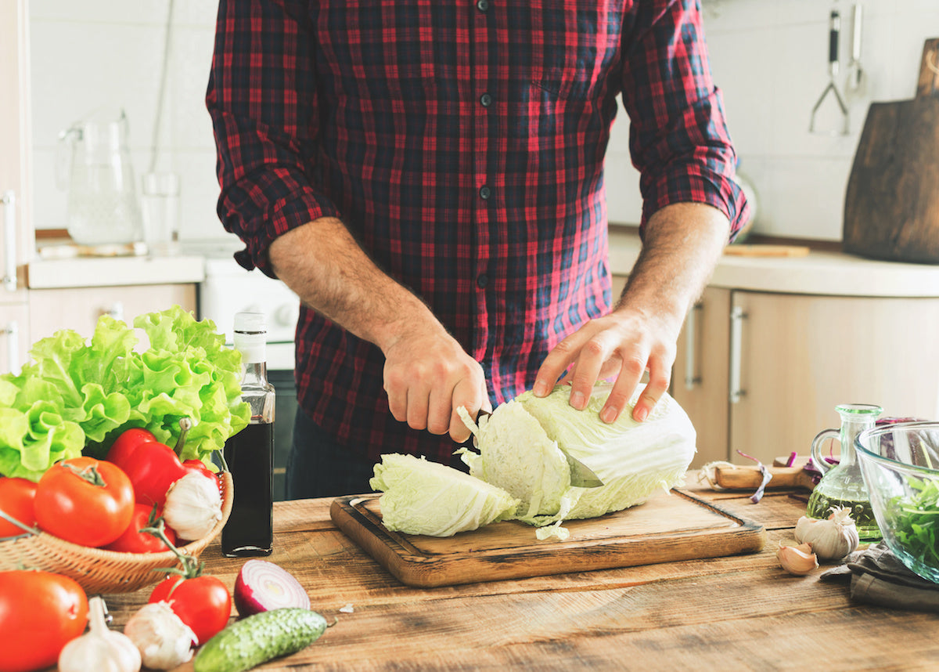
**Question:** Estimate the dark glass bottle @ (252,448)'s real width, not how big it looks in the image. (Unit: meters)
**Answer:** Around 0.043 meters

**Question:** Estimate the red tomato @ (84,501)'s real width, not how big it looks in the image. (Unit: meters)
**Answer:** Around 0.075 meters

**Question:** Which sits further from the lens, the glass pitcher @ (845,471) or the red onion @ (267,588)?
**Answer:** The glass pitcher

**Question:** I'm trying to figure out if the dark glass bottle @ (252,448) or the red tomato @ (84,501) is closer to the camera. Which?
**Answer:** The red tomato

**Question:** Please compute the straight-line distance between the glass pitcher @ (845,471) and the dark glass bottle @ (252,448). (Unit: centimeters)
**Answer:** Around 57.3 centimeters

